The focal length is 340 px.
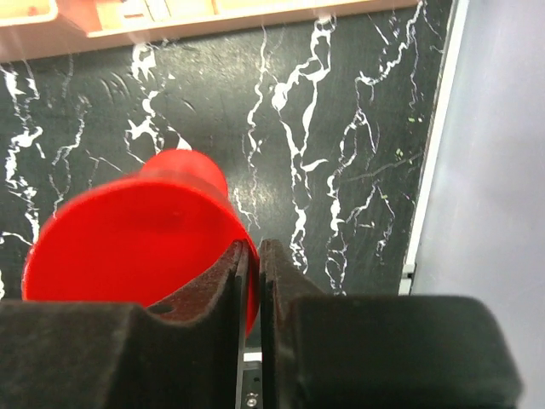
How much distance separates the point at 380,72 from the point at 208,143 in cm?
15.6

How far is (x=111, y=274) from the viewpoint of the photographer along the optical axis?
0.154 meters

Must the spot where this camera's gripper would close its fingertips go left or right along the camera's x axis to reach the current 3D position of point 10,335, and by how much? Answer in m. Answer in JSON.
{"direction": "left", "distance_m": 0.016}

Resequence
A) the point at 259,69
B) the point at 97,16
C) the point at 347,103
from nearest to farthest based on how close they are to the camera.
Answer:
the point at 97,16, the point at 259,69, the point at 347,103

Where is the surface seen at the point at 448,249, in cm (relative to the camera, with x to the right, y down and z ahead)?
(17.6, 4.2, 33.4)

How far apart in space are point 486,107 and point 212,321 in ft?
1.056

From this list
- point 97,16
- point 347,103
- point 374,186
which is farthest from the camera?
point 374,186

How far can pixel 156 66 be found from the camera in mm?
247

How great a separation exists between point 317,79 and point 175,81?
112 millimetres

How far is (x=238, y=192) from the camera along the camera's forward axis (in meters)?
0.288

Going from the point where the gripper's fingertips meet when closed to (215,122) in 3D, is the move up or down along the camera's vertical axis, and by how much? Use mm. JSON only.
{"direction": "up", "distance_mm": 85}

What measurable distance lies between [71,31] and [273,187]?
0.176 metres

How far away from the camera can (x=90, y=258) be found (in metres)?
0.144

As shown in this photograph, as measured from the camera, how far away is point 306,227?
1.018ft

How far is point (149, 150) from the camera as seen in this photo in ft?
0.866

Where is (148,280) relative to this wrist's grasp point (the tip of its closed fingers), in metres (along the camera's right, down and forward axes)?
(-0.054, 0.020, 0.017)

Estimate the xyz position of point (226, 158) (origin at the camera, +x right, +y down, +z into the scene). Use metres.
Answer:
(-0.039, -0.040, 0.278)

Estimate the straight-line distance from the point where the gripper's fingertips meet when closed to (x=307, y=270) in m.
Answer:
0.184

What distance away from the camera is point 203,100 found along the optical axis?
10.27 inches

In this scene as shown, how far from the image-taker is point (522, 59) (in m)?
0.262

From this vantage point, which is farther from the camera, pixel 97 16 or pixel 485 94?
pixel 485 94

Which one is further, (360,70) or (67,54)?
(360,70)

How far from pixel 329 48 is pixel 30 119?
233 mm

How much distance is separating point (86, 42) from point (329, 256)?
25.6cm

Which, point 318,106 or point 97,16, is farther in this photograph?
point 318,106

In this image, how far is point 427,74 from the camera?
11.35 inches

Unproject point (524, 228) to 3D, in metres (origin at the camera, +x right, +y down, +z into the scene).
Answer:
(0.200, 0.017, 0.263)
